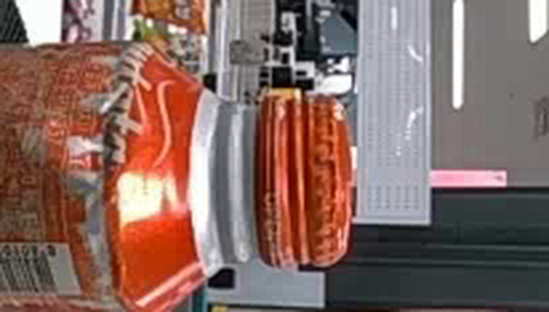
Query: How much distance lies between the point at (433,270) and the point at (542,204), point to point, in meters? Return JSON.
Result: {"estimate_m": 0.354}
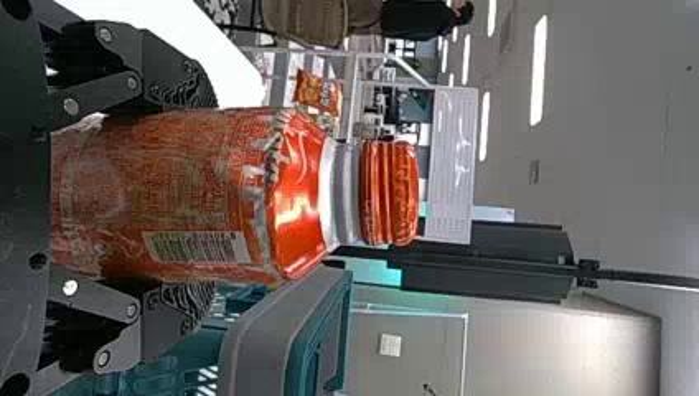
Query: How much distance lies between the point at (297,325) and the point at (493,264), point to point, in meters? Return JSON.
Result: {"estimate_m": 1.368}
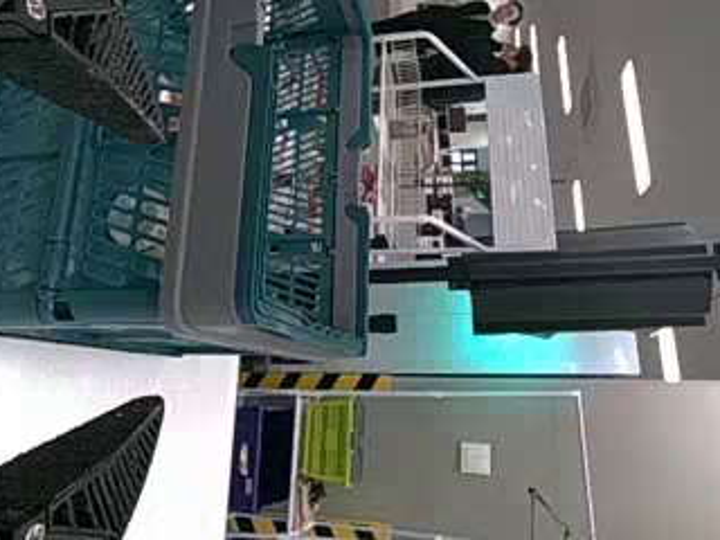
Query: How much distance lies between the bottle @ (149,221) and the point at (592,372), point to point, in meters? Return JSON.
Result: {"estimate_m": 2.219}
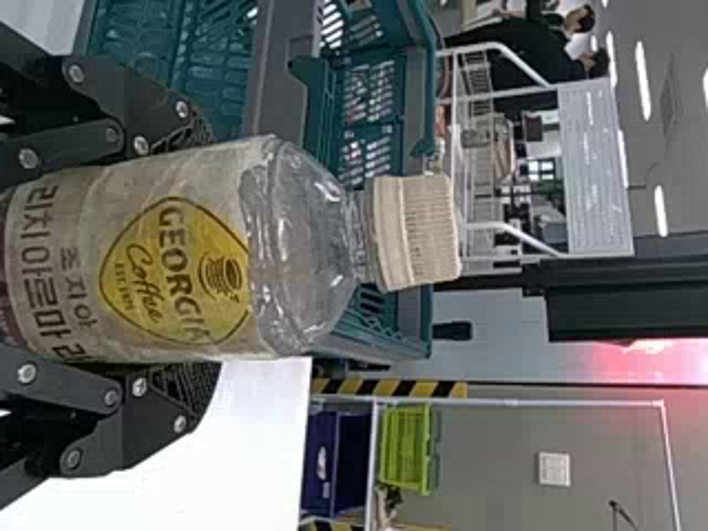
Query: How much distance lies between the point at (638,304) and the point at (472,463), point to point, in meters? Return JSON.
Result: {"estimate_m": 1.088}
